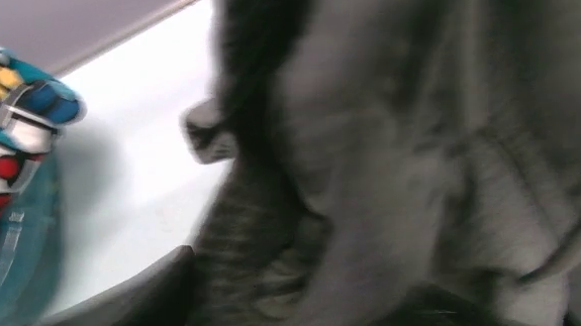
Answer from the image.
1. what's the side-to-side gap from the fingers to the cloth @ 410,111
Measure in cm. Roughly is fine. Write numbers in words.
Four centimetres to the right.
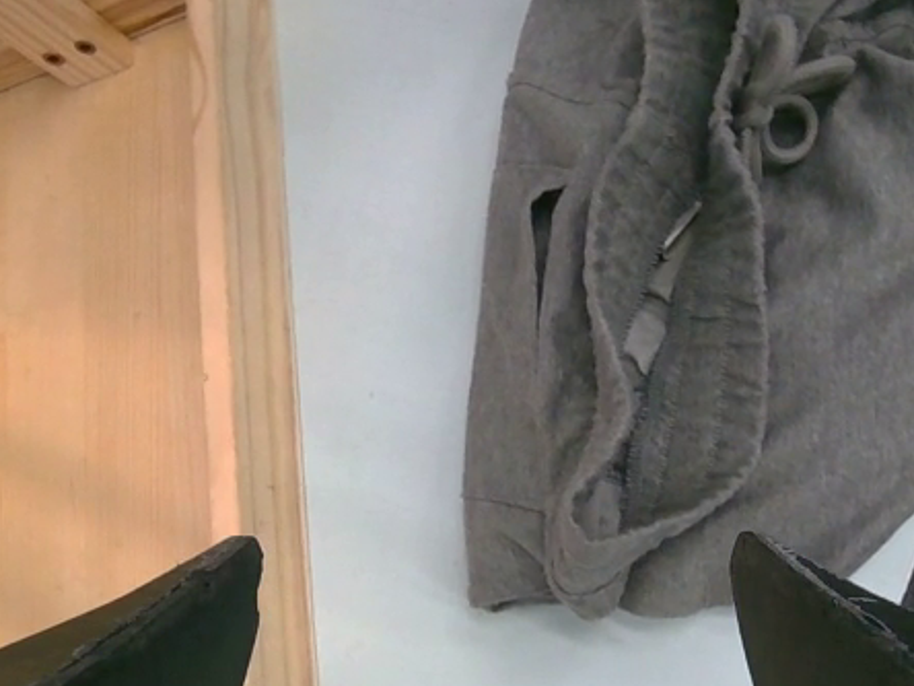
2. what's the side-to-side gap from the fingers to the cloth @ 834,149
Measure in cm. Roughly is fine. Write numbers in words.
Thirteen centimetres to the right.
